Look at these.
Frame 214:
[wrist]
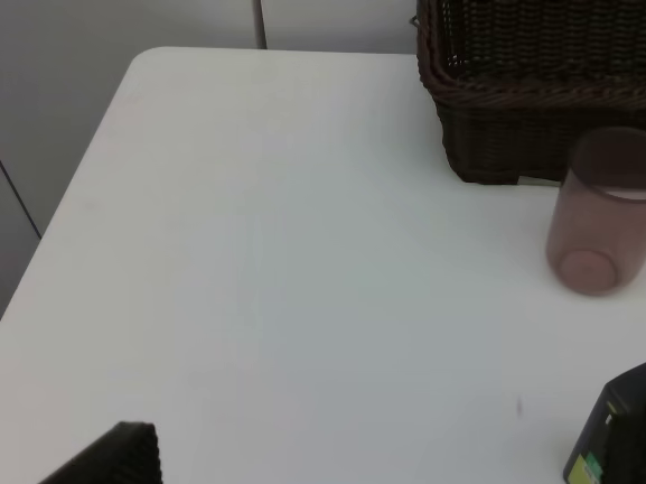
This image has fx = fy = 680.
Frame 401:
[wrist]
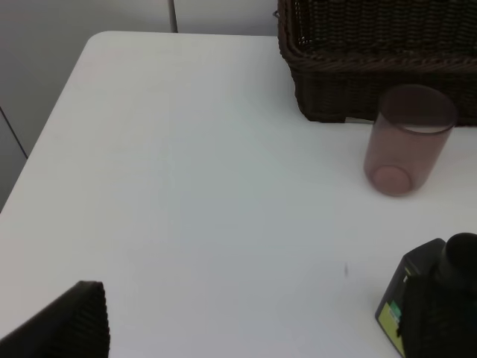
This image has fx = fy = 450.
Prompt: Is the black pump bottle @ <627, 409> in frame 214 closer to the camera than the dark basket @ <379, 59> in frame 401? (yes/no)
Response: Yes

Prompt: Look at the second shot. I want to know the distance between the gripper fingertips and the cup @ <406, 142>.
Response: 12.2 inches

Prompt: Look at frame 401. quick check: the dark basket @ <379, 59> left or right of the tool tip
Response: Right

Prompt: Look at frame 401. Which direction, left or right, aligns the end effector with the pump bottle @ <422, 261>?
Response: Right

